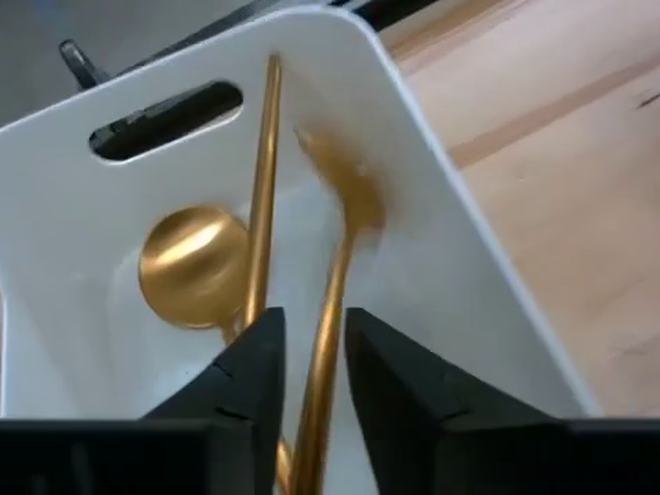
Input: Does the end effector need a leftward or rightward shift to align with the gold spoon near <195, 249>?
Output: left
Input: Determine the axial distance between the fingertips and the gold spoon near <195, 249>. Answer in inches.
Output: about 2.5 in
